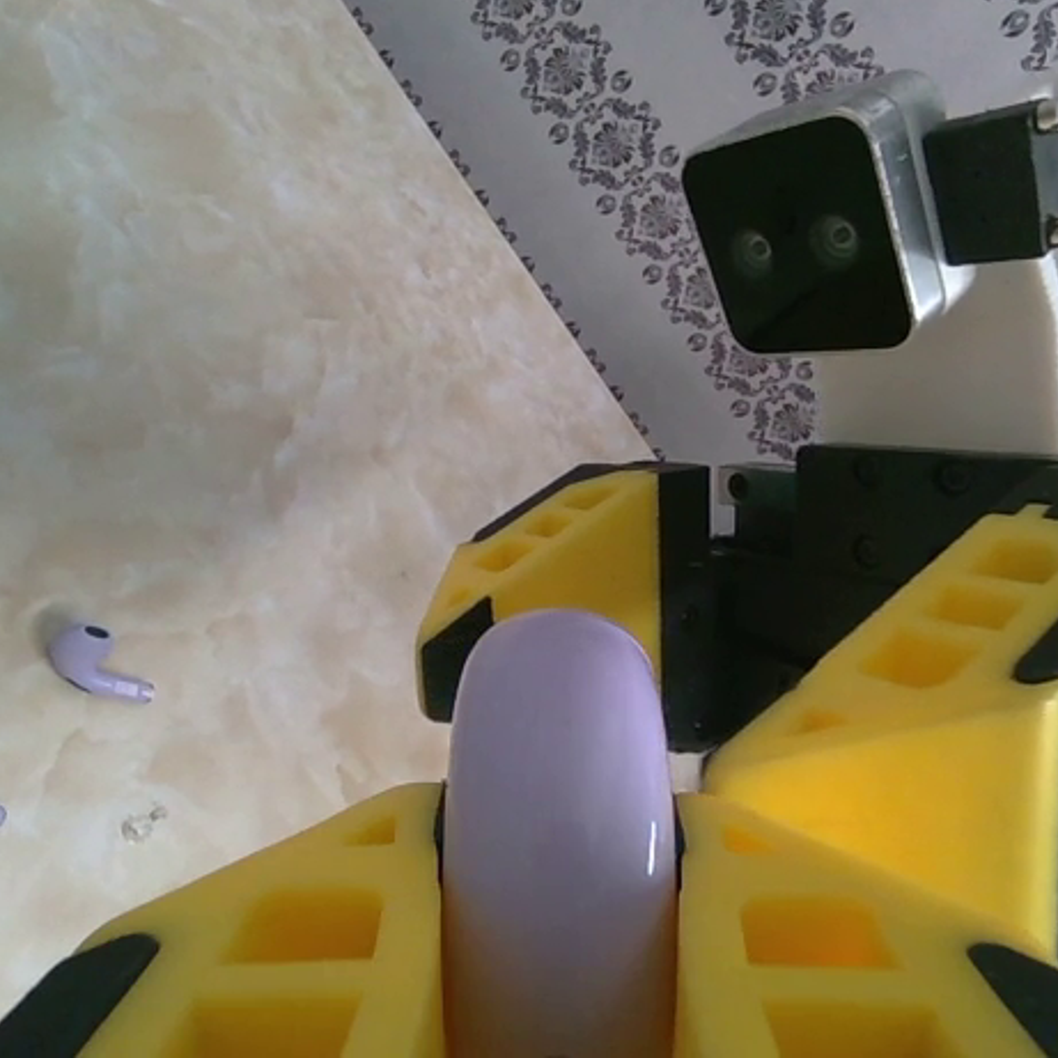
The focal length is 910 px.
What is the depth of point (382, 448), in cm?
40.0
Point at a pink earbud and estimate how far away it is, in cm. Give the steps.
Location: (81, 646)
Endpoints: (65, 631), (121, 698)
Size in pixels = sqrt((121 - 65)^2 + (698 - 631)^2) = 87 px
Physical size: about 2.5 cm
Distance from the camera = focal length * physical size / size in pixels = 910 * 2.5 / 87 = 26.1 cm
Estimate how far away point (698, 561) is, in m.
0.188
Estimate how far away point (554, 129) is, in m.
0.637
